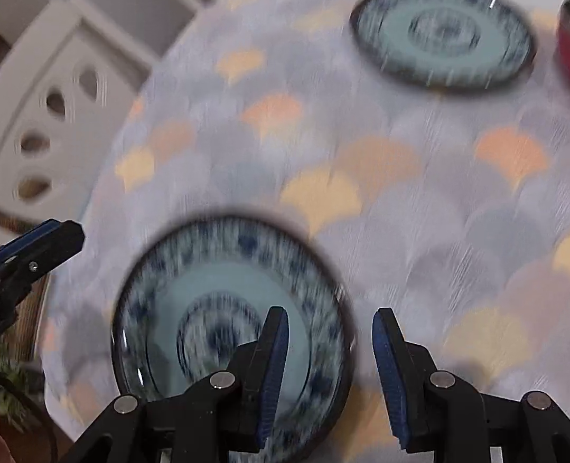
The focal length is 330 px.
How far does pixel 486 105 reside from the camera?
201mm

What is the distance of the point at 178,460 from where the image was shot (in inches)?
2.05

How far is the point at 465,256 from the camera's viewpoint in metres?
0.18

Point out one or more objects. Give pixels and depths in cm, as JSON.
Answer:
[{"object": "patterned cloth", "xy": [427, 231], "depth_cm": 18.9}]

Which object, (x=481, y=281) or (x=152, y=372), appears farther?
(x=152, y=372)

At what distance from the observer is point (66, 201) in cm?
39.1

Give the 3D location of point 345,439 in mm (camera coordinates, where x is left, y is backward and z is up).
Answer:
(-33, -164, -125)

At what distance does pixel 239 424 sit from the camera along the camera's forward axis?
0.223 feet

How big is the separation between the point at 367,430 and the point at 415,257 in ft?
0.36

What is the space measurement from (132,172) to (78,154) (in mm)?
189

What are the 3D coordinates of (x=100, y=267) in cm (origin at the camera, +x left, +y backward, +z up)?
(17.6, -27.1, -3.3)

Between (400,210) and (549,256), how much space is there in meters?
0.11

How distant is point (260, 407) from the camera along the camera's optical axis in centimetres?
7.4

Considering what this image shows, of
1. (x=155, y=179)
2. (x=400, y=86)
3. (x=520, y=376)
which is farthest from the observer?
(x=155, y=179)

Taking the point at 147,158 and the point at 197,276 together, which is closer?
the point at 197,276

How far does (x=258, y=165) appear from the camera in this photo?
0.25 metres

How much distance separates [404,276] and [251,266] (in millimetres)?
95

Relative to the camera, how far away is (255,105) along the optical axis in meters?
0.27
